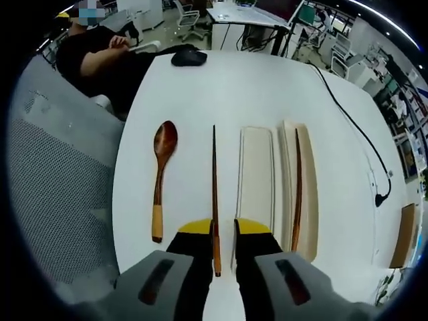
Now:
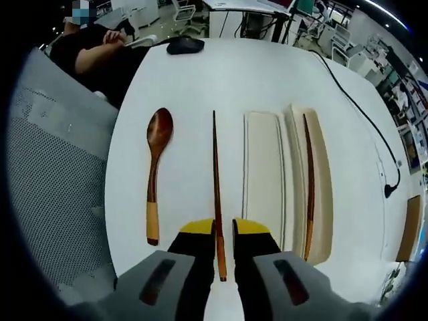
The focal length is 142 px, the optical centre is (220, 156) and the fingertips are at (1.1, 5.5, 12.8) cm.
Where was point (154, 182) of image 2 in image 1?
[160, 188]
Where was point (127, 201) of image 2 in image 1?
[134, 204]
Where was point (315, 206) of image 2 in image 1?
[302, 212]
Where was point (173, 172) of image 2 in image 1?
[177, 180]
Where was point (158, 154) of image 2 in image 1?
[163, 163]
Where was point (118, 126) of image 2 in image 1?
[124, 137]
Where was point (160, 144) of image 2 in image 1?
[166, 154]
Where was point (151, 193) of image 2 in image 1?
[157, 197]
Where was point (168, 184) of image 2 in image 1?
[172, 190]
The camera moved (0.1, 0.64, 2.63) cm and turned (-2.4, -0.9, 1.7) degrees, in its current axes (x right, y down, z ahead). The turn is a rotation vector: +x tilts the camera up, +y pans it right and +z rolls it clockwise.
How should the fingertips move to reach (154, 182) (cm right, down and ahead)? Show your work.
Match in image 1: (160, 188)
Lens distortion: small
Corrected for the turn = (160, 188) rotated by (2.4, 0.9, -1.7) degrees = (164, 183)
Parallax in x = 164 - 154 = 10 px
Pixels from centre = 164 - 220 = -56 px
Depth = (focal length * move right - pixels from centre * move ahead) / parallax = (142 * 0.1 - (-56) * 2.63) / 10 = (14.2 - (-147.28)) / 10 = 161.48 / 10 = 16.1 cm
Right of the camera ~ -8.3 cm
Down from the camera ~ 3.3 cm
Offset = (right, down, depth) - fingertips = (-8.3, 3.3, 16.1) - (1.1, 5.5, 12.8) = (-9.4, -2.2, 3.3) cm
If I closed now, would that point be between the fingertips? no
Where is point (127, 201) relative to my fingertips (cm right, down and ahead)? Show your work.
Match in image 1: (134, 204)
Lens distortion: too large to triangulate
Depth by eye ~ 15.1 cm
Right of the camera ~ -12.3 cm
Down from the camera ~ 6.0 cm
Offset = (right, down, depth) - fingertips = (-12.3, 6.0, 15.1) - (1.1, 5.5, 12.8) = (-13.4, 0.5, 2.3) cm
If I closed now, would that point be between the fingertips? no
